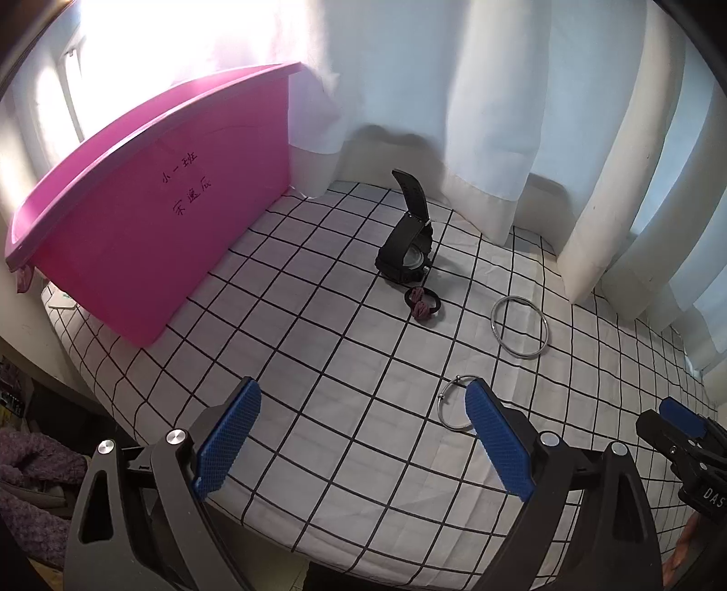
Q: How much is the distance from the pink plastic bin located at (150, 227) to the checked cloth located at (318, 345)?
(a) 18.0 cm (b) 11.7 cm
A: a
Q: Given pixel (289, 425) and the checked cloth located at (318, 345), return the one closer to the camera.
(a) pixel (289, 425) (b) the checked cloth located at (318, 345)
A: a
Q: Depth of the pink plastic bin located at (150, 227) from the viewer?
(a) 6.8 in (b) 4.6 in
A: a
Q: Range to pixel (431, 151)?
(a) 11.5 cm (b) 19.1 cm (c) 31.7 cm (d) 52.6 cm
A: c
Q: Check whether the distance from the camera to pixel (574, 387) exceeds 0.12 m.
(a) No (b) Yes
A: b
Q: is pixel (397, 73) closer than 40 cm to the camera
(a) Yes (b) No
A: a
